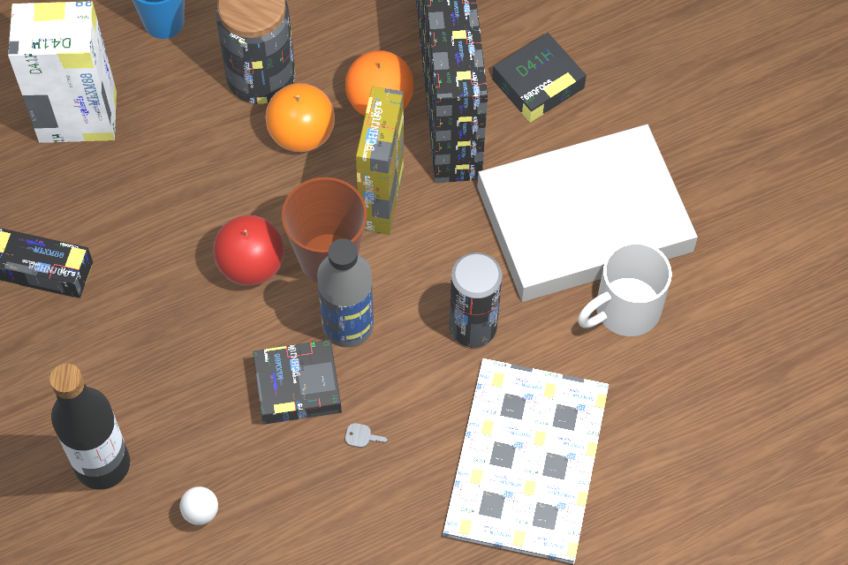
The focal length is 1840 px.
What's the camera depth reading for the book located at x=526, y=461?
A) 1.0 meters B) 2.0 meters C) 3.7 meters D) 0.5 meters
=> B
How far is the key located at x=361, y=436 located from the book located at x=526, y=461?
A) 0.2 meters B) 0.1 meters
=> A
What is the distance between the camera and the box located at x=583, y=209?
A) 0.9 meters B) 0.4 meters C) 4.5 meters D) 2.1 meters
=> D
Say the depth of the key located at x=361, y=436.
A) 2.0 meters B) 1.0 meters
=> A
Length of the straight line joining the box located at x=583, y=209 and pixel x=776, y=244?
=> 0.2 meters
If you stretched a string from pixel x=401, y=419 straight to pixel x=547, y=192, how long would it be?
A) 1.4 meters B) 0.3 meters C) 0.7 meters
=> B
Quick sanity check: pixel x=553, y=183 more than 3 meters out from the camera?
A) No B) Yes
=> A
Work out how far pixel x=610, y=257 is from the camera's viewpoint.
A) 1.3 meters B) 2.0 meters C) 3.1 meters
=> B
